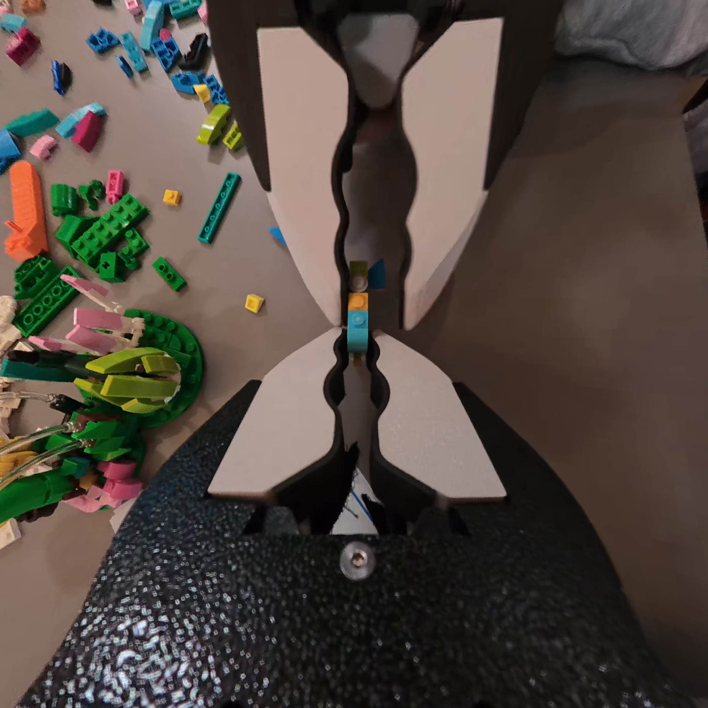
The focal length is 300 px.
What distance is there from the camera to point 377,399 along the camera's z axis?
10.4 cm

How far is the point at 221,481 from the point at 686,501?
20.3 centimetres

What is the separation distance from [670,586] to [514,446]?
0.146 meters

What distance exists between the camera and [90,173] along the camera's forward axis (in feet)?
0.656

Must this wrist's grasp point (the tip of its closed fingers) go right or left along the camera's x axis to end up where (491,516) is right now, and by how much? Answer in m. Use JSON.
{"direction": "right", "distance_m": 0.027}

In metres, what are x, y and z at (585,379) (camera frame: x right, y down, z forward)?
(0.118, 0.013, 0.151)

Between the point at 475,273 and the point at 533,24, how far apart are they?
9.8 cm

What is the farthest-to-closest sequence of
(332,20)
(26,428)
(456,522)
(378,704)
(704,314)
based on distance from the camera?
(26,428) > (704,314) > (332,20) > (456,522) > (378,704)

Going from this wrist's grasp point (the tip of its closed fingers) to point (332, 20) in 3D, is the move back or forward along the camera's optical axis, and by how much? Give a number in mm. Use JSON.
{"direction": "back", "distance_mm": 57}

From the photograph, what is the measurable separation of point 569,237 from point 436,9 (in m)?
0.129

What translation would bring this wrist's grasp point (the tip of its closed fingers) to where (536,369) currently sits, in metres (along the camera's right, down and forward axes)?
(0.095, 0.017, 0.011)

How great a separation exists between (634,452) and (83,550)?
0.292m

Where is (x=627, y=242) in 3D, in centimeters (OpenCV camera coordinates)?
(14.6, -5.9, 15.9)

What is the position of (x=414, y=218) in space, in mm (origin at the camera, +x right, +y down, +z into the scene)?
(20, -46, 100)

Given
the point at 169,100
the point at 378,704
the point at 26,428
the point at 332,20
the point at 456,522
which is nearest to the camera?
the point at 378,704

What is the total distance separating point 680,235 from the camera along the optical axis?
0.514 ft

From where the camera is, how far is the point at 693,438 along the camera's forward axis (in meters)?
0.142

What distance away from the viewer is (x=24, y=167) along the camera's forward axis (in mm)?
199

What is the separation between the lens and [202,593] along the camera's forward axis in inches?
1.79

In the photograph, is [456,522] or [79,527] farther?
[79,527]

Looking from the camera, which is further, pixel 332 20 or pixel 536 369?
pixel 536 369

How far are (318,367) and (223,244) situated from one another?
0.421 feet

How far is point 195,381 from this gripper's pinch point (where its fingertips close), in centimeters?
9.5

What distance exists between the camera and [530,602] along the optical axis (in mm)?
45

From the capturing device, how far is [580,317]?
0.156m

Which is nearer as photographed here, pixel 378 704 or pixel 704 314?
pixel 378 704

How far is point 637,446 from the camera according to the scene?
0.474 feet
